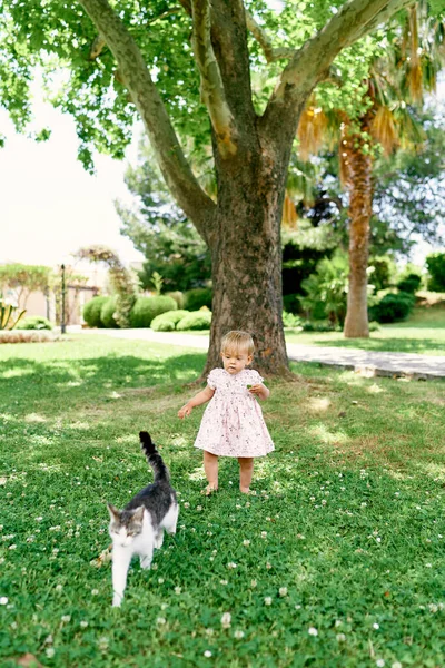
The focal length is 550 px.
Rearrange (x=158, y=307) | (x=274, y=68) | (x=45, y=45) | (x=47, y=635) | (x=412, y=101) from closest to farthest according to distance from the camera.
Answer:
1. (x=47, y=635)
2. (x=45, y=45)
3. (x=274, y=68)
4. (x=412, y=101)
5. (x=158, y=307)

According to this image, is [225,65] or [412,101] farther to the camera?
[412,101]

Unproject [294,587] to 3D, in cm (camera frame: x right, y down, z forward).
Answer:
(37, 129, 282)

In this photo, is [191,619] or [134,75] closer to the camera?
[191,619]

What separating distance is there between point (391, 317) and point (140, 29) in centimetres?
1972

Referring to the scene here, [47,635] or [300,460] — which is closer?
[47,635]

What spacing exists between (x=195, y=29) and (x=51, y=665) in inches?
258

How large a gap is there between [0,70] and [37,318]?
13.6 m

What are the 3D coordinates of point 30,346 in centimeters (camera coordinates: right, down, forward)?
(-592, 39, 1712)

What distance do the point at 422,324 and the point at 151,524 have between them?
23.5 m

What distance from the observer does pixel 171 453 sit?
529 centimetres

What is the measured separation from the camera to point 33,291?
95.7 feet

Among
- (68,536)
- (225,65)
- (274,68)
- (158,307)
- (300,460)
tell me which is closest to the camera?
(68,536)

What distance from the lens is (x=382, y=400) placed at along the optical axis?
717 centimetres

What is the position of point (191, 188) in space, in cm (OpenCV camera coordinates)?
(-45, -212, 811)

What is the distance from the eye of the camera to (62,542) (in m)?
3.33

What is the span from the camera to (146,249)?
35.6m

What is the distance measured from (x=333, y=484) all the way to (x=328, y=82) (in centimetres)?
909

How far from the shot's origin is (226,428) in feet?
13.6

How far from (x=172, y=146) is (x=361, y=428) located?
15.5ft

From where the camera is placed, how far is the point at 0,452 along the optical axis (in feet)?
17.3

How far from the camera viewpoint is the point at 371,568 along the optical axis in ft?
10.1

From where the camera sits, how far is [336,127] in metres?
15.0
